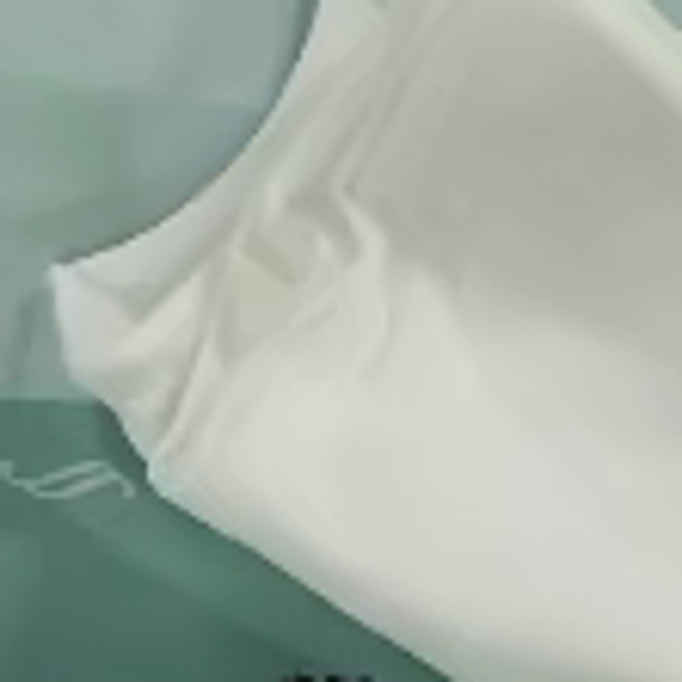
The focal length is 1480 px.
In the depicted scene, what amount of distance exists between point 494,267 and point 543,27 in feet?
0.231

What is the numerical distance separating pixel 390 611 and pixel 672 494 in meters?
0.094

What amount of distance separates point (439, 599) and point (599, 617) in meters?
0.049

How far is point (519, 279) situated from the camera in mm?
403

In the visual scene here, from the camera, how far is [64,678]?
1.097ft

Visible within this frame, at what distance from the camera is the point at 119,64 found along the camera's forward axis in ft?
1.205

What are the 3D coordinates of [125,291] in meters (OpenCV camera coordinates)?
(-0.052, -0.012, 0.358)

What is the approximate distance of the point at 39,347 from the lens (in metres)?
0.347

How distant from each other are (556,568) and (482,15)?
0.151 metres

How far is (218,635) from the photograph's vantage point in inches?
13.84

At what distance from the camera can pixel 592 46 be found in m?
0.425

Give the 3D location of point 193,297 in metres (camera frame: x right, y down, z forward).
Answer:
(-0.036, -0.010, 0.365)

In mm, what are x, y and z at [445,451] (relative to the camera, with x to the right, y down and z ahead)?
(27, 29, 386)

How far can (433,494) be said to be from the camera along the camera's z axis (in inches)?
15.05

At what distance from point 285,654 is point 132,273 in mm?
100

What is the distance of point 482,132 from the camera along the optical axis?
1.331 feet

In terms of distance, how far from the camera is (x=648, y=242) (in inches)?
16.62

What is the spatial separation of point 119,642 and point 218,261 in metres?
0.097
